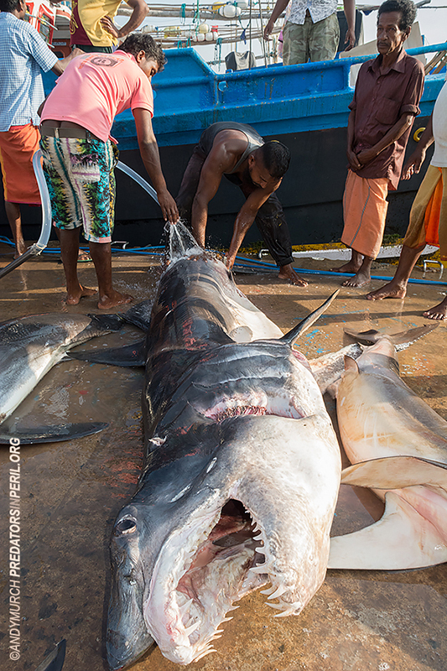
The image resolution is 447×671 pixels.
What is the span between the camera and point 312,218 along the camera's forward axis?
6164 millimetres

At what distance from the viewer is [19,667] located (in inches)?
52.2

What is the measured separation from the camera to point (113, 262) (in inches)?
226

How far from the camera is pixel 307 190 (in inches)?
234

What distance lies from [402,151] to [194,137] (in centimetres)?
271

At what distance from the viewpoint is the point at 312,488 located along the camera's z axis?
1.26 m

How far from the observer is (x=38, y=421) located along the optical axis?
8.49 ft

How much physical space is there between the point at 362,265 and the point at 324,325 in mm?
1493

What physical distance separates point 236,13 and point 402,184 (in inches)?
552

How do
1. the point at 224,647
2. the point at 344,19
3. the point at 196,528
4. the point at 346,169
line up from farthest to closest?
the point at 344,19 → the point at 346,169 → the point at 224,647 → the point at 196,528

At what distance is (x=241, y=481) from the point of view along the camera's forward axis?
4.04 feet

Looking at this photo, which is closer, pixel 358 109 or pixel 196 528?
pixel 196 528

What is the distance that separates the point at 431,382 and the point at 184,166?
14.6ft

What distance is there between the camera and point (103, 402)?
277 cm

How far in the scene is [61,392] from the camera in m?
2.88

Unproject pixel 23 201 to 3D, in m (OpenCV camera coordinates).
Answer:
(-2.56, -1.71, 5.36)

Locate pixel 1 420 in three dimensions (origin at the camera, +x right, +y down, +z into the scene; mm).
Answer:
(-1337, 512, 2523)

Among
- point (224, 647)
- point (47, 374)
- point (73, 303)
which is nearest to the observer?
point (224, 647)

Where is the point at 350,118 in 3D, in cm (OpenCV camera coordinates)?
(150, -254, 492)

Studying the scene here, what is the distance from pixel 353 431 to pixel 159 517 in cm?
140

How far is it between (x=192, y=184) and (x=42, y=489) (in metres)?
4.02

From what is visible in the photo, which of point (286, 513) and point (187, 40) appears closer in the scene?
point (286, 513)

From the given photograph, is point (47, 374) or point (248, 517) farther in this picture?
point (47, 374)
